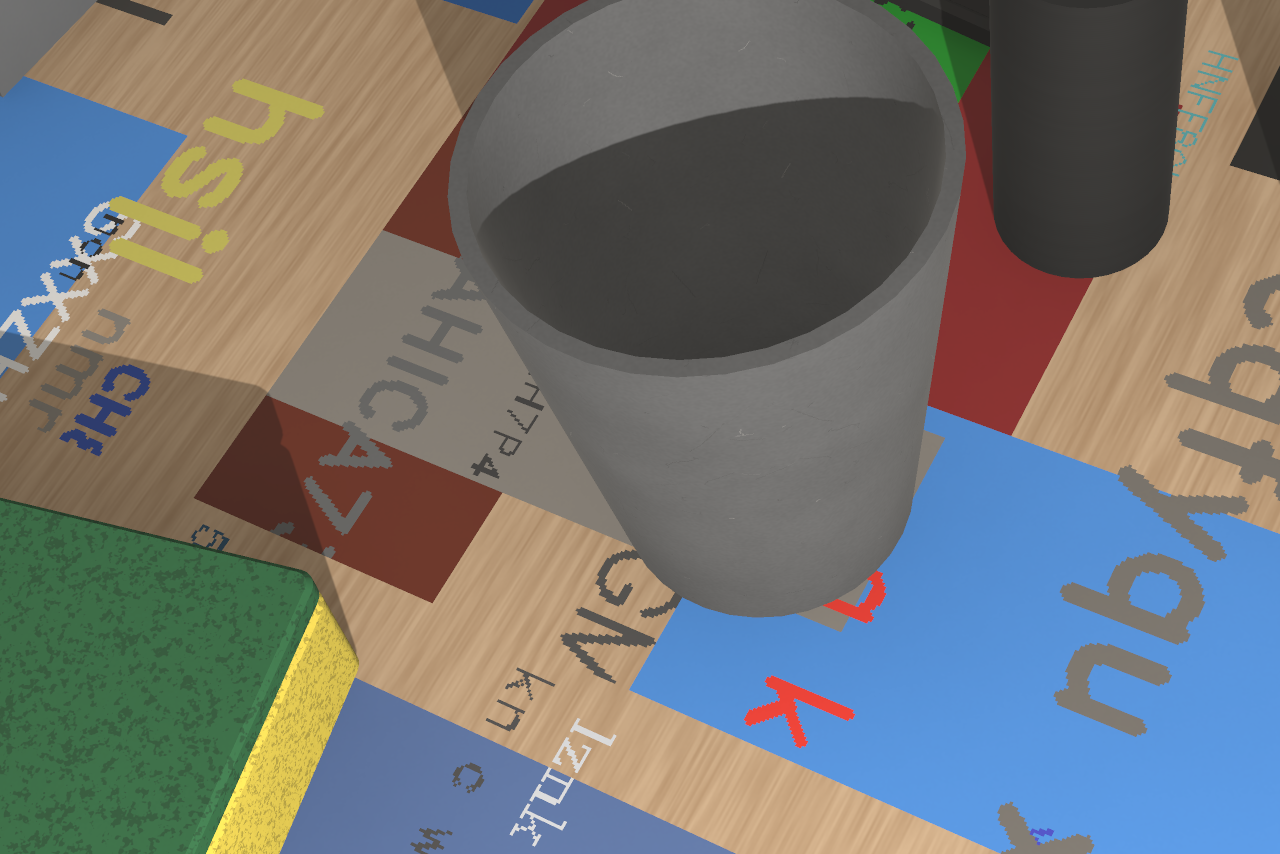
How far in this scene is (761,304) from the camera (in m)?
0.416

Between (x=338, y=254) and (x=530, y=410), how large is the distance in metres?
0.061

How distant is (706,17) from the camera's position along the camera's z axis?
1.189 feet

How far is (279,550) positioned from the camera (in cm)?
42.9

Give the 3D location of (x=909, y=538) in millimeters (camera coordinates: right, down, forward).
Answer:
(50, 21, 410)

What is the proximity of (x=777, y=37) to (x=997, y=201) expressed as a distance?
8.9 centimetres

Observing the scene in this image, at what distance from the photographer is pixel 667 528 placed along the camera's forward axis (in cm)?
37.5

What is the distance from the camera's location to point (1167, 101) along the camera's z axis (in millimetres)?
400

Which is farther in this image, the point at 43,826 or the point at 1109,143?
the point at 1109,143

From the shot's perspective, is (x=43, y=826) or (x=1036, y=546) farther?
(x=1036, y=546)

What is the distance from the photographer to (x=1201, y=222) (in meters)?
0.438

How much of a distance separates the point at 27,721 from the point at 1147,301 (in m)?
0.225

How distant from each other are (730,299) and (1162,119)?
86 millimetres

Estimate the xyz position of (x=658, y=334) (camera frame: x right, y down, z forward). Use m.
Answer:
(0.004, -0.017, 0.414)

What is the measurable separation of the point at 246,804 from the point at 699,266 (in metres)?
0.127

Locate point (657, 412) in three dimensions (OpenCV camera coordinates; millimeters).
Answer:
(3, -2, 329)

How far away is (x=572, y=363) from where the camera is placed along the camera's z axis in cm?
32.4

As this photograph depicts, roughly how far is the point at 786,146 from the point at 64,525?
0.482 feet

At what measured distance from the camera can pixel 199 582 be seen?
387 millimetres

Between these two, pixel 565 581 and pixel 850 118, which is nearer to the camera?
pixel 850 118

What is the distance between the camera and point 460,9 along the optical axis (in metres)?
0.499
